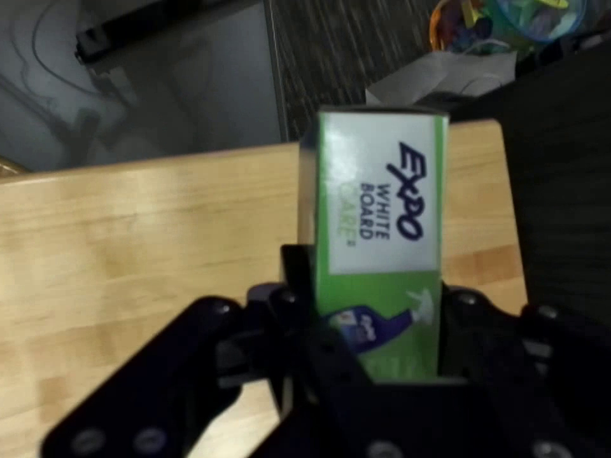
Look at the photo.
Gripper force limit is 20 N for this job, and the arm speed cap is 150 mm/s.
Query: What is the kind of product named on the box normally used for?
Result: It is used to clean and look after whiteboards.
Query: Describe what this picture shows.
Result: A wrist-camera view of a black gripper at a green and white Expo White Board Care box, above a light wooden surface with dark areas and some clutter behind it.
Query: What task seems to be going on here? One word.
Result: Grasping
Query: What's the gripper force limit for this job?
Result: 20 N
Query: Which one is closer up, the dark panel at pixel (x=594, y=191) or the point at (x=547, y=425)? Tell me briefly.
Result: The point at (x=547, y=425), it seems.
